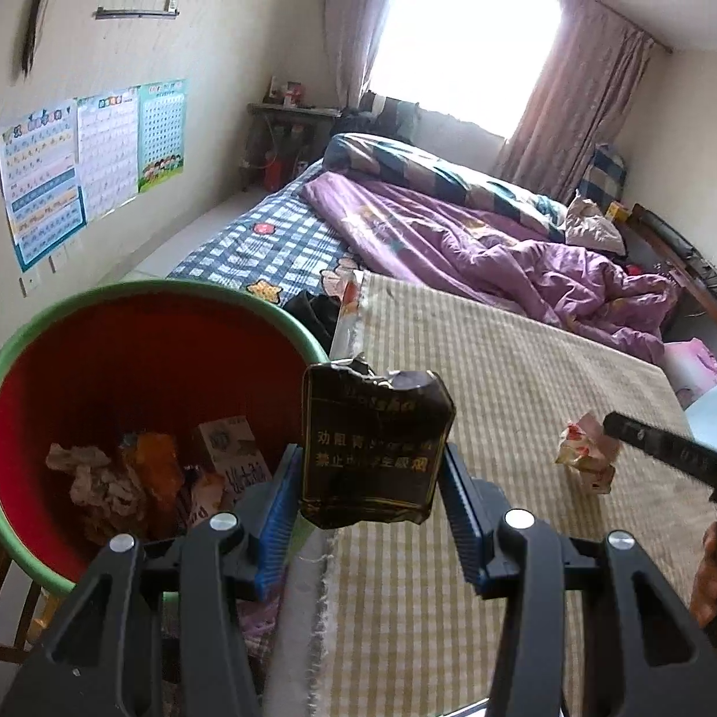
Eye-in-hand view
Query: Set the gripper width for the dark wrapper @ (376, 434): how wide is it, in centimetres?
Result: Best guess: 4.4 centimetres.
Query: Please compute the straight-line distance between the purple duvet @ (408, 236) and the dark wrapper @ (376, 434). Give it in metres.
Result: 1.196 metres or so.
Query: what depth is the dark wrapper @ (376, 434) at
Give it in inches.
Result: 4.3 inches from the camera.
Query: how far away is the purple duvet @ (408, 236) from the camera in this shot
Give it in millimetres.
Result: It's about 1200 millimetres away.
